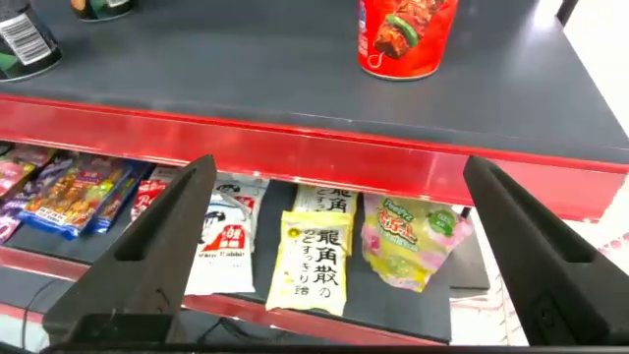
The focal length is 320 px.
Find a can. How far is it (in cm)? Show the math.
Pixel: (405, 26)
Edge pixels: (359, 39), (445, 39)
Size in pixels = 445 - 359 = 86 px
Actual size ~ 5.9 cm
Distance from the camera = focal length * actual size / size in pixels = 320 * 5.9 / 86 = 22.0 cm
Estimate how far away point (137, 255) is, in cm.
8.2
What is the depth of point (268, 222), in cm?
62.0
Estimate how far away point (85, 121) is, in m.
0.24
